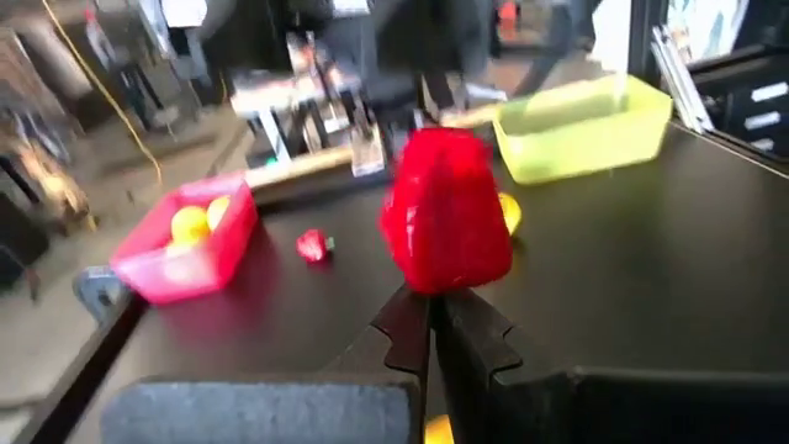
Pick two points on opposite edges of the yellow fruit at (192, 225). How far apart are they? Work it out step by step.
Real size: about 4.9 cm
Edge pixels: (171, 225), (207, 225)
Size in the image = 207 - 171 = 36 px
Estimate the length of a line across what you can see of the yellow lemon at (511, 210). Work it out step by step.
Real size: about 3.6 cm
Edge pixels: (507, 194), (516, 228)
Size in the image = sqrt((516 - 507)^2 + (228 - 194)^2) = 35 px
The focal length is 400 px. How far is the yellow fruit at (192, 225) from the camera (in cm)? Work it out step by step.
Depth = focal length * real size / size in the image = 400 * 4.9 / 36 = 54.4 cm
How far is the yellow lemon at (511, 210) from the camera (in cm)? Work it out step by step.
Depth = focal length * real size / size in the image = 400 * 3.6 / 35 = 41.1 cm
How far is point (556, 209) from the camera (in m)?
0.437
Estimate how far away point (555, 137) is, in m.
0.446
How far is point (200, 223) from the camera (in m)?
0.549
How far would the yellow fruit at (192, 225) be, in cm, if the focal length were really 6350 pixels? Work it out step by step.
Depth = focal length * real size / size in the image = 6350 * 4.9 / 36 = 864.3 cm
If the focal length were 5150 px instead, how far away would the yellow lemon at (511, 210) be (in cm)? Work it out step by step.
Depth = focal length * real size / size in the image = 5150 * 3.6 / 35 = 529.7 cm
